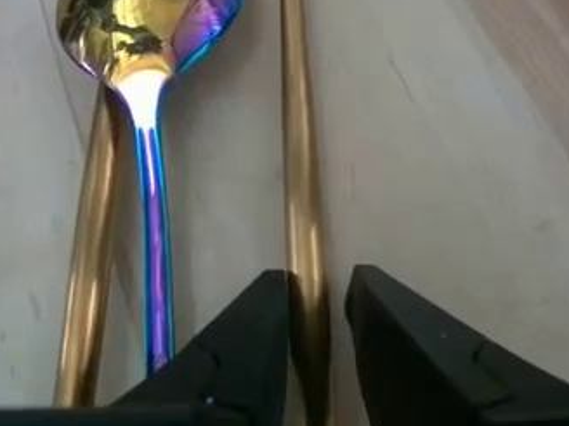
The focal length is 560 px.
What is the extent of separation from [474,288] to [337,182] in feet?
0.096

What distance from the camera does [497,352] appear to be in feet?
0.236

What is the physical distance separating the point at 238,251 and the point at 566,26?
75mm

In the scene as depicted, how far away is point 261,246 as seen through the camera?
0.099 meters

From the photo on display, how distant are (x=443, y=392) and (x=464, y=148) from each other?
50 mm

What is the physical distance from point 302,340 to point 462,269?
3.0cm

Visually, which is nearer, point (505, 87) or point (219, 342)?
point (219, 342)

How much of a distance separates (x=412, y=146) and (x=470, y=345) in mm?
40

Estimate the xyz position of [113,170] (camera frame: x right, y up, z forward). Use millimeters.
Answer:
(-31, 8, 101)

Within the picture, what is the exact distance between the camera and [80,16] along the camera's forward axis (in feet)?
0.332

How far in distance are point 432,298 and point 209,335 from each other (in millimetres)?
41

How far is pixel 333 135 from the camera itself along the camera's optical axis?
0.101 meters

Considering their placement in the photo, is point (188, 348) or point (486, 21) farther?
point (486, 21)

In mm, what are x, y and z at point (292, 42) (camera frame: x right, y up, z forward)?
(1, 32, 104)

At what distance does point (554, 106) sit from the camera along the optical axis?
4.02 inches

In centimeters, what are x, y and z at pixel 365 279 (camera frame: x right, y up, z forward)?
(1.4, -1.1, 9.7)

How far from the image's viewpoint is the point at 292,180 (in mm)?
99

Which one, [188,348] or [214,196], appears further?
[214,196]

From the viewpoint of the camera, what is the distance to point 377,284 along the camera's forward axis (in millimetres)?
95

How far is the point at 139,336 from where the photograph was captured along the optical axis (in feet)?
0.321

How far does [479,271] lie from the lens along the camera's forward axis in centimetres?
9.6
